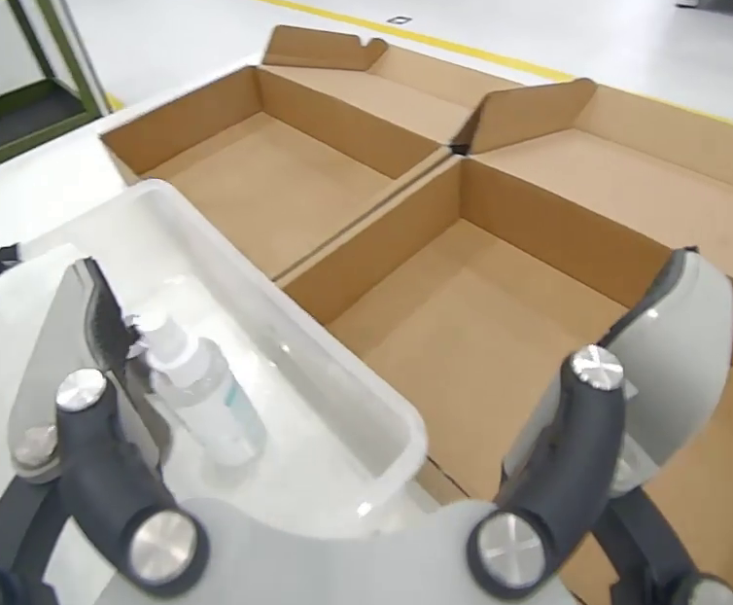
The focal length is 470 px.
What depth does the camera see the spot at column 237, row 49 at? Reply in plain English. Looks like 2201 mm.
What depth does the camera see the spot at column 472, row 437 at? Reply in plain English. Looks like 311 mm.
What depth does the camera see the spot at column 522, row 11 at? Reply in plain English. Looks like 2234 mm.
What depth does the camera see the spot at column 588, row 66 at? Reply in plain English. Looks like 1780 mm.
